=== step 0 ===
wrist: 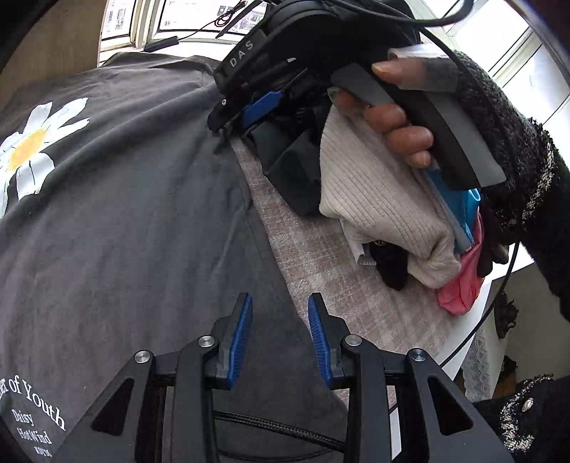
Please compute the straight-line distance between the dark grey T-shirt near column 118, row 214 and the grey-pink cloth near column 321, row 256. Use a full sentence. Measured in 3D, the distance from the dark grey T-shirt near column 118, row 214 to the grey-pink cloth near column 321, row 256 is 17.4 centimetres.
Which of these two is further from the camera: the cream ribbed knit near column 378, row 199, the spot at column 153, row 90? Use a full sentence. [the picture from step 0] Of the cream ribbed knit near column 378, row 199 and the spot at column 153, row 90, the more remote from the camera is the spot at column 153, row 90.
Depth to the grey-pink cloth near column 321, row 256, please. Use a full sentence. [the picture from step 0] The grey-pink cloth near column 321, row 256 is at a depth of 19.4 centimetres.
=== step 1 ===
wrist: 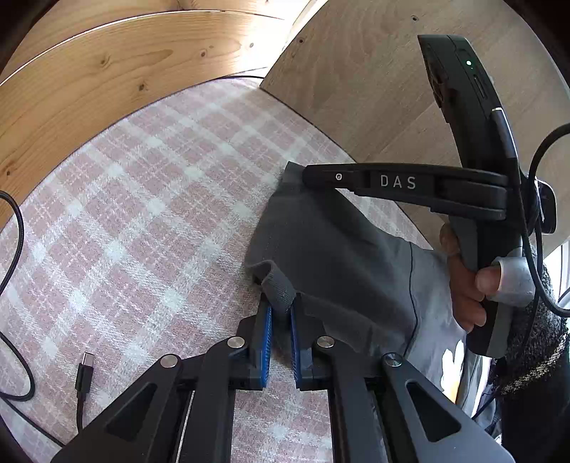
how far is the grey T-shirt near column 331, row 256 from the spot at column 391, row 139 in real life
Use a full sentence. The vector from the spot at column 391, row 139 to the grey T-shirt near column 331, row 256 has a length of 20.9 centimetres.
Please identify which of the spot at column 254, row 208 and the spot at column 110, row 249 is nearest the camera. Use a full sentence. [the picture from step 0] The spot at column 254, row 208 and the spot at column 110, row 249 differ in depth, and the closer of them is the spot at column 110, row 249.
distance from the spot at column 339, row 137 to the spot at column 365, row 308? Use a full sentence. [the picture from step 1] The 3D distance between the spot at column 339, row 137 and the spot at column 365, row 308 comes to 23.6 centimetres.
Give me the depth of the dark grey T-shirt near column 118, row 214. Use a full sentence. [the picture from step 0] From the look of it, the dark grey T-shirt near column 118, row 214 is 12.9 centimetres from the camera.
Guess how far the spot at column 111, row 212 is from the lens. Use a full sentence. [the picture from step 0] The spot at column 111, row 212 has a depth from the camera of 12.7 centimetres.
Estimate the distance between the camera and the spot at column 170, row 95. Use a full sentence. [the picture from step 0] The picture puts the spot at column 170, row 95 at a depth of 19.9 centimetres.
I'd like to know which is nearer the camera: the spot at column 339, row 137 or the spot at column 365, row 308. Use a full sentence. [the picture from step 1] Of the spot at column 339, row 137 and the spot at column 365, row 308, the lower depth value goes to the spot at column 365, row 308.
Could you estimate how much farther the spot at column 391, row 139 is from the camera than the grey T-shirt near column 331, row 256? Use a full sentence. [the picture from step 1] Seen from the camera, the spot at column 391, row 139 lies further off than the grey T-shirt near column 331, row 256 by about 8.9 centimetres.
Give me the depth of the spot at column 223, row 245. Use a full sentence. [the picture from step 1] Seen from the camera, the spot at column 223, row 245 lies at a depth of 13.7 centimetres.
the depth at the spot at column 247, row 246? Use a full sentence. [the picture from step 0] Seen from the camera, the spot at column 247, row 246 lies at a depth of 17.0 centimetres.
